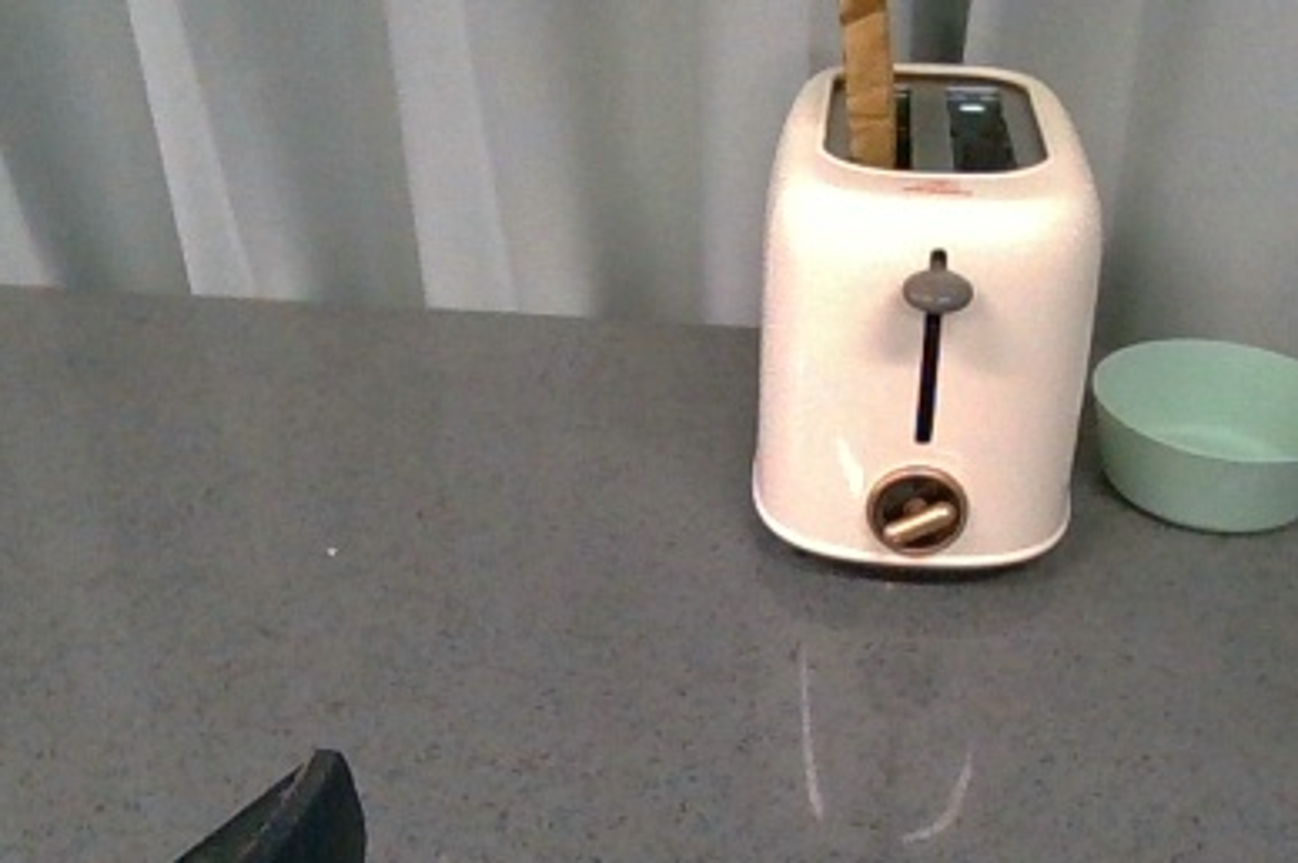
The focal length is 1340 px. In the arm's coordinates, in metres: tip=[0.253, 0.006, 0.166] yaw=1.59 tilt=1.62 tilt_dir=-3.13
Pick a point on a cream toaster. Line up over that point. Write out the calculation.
Cream toaster: at (924, 326)
Going straight down, the gripper lands: below the picture
Gap right in the picture ~ 0.055 m
Gap up in the picture ~ 0.379 m
Picture right, in the arm's axes = (cos(yaw), sin(yaw)) = (cos(1.59), sin(1.59)) = (-0.019, 1.000)
Picture up, in the arm's axes = (-sin(yaw), cos(yaw)) = (-1.000, -0.019)
Move = gap right * picture right + gap up * picture up = 0.055 * (-0.019, 1.000) + 0.379 * (-1.000, -0.019) = (-0.380, 0.048) m
Goal = tip + move = (0.253, 0.006) + (-0.380, 0.048) = (-0.127, 0.054) m
Length of the move = sqrt((-0.380)**2 + 0.048**2) = 0.383 m
Lined up before the move (within 0.02 m)? 0.383 >= 0.02, so no
